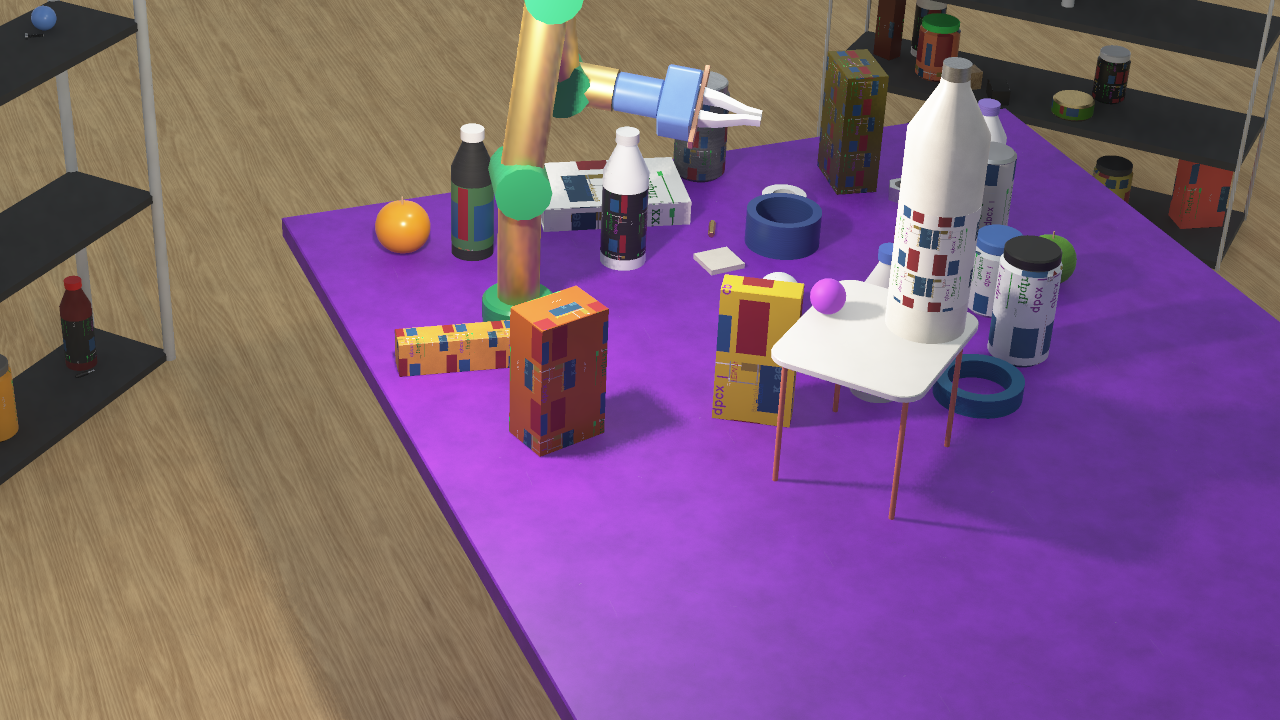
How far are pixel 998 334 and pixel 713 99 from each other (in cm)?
44.8

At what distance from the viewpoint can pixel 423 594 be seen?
335.3cm

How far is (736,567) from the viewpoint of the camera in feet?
7.431

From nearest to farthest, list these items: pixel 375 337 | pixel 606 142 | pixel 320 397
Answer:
pixel 375 337 < pixel 320 397 < pixel 606 142

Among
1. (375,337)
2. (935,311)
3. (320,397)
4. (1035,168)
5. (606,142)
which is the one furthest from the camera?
(606,142)

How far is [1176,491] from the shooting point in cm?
241.8

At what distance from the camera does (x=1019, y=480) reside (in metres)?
2.424

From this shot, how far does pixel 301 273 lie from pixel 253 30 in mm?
1209

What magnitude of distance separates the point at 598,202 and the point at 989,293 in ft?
1.772

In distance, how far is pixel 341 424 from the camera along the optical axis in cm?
375.1

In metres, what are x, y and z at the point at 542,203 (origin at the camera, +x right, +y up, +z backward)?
(-0.116, 0.186, -2.560)

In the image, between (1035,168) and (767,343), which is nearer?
(767,343)

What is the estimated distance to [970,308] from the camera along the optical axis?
2737 millimetres

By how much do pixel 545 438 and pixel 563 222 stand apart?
0.536m

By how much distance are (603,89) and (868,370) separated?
0.526 metres

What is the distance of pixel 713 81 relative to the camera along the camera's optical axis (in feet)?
9.755

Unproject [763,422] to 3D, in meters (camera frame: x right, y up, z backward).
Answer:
(0.143, -0.072, -2.499)

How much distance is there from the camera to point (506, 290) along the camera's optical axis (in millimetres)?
2634

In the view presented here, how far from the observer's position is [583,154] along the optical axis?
4.692 meters

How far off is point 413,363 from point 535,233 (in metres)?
0.216

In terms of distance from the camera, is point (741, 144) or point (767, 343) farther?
point (741, 144)

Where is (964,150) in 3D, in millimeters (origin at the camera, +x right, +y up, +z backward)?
(334, 216, -2224)
